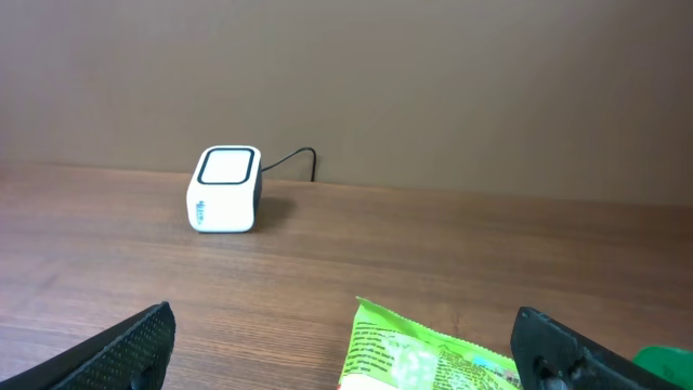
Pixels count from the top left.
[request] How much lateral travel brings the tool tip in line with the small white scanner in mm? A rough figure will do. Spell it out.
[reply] left one hundred fifty-nine millimetres
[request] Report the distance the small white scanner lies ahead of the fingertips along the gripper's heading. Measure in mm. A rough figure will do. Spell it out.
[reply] three hundred fifty-seven millimetres
